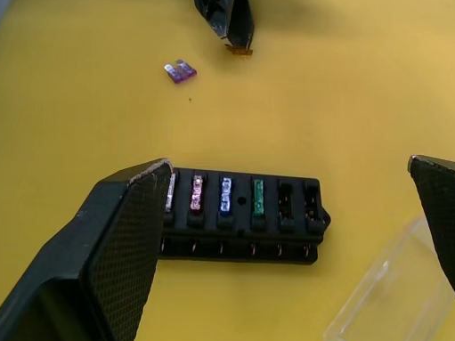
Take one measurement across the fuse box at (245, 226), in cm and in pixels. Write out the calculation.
Real span ≈ 4.5 cm
Endpoints: (243, 259), (250, 174)
Span in the image = √((250 - 243)² + (259 - 174)²) = 85 px
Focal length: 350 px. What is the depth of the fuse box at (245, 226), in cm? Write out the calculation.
Depth = focal length · real span / span in the image = 350 · 4.5 / 85 = 18.5 cm
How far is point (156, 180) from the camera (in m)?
0.091
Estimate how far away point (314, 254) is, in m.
0.193
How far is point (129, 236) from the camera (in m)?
0.071
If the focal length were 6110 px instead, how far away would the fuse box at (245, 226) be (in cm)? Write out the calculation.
Depth = focal length · real span / span in the image = 6110 · 4.5 / 85 = 323.5 cm
